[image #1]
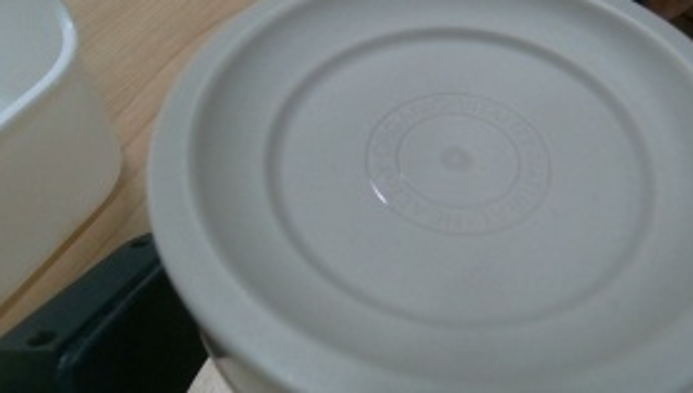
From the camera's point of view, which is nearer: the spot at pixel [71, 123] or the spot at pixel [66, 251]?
spot at pixel [71, 123]
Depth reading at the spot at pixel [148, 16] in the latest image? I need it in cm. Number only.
23.3
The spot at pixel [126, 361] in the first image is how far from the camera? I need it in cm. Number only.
7.2
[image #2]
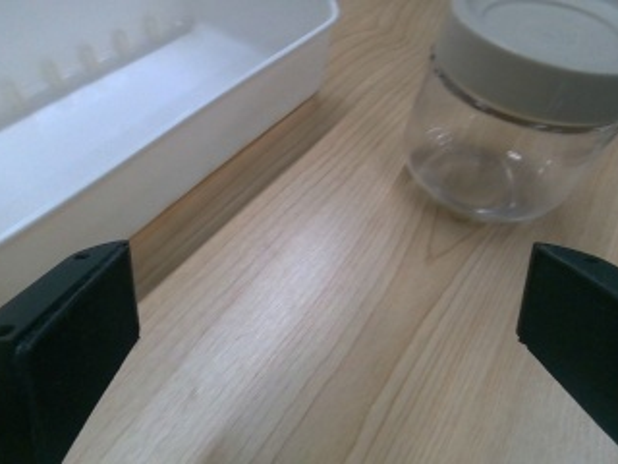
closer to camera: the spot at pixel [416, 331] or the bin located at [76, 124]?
spot at pixel [416, 331]
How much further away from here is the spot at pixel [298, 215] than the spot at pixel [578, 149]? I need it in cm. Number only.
4.1
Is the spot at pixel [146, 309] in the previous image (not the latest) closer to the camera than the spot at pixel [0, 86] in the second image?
yes
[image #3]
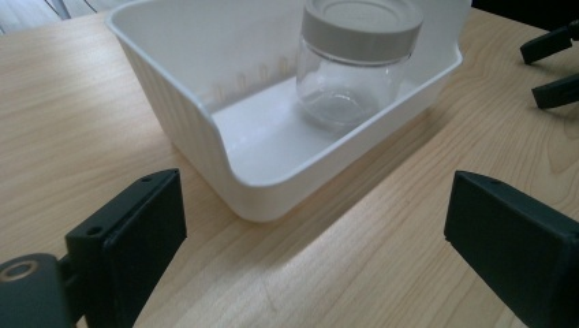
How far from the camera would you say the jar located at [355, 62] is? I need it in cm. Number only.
18.2
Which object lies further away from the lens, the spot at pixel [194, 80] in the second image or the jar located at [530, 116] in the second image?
spot at pixel [194, 80] in the second image
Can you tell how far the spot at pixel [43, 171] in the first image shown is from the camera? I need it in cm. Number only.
14.0
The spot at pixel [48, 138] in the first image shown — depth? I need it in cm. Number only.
13.6
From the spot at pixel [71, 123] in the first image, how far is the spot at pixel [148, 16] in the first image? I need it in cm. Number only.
10.9
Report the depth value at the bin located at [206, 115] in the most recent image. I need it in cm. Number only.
12.6
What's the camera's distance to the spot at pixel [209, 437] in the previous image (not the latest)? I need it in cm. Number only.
14.0
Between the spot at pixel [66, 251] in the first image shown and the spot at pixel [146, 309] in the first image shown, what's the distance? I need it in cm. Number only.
10.5
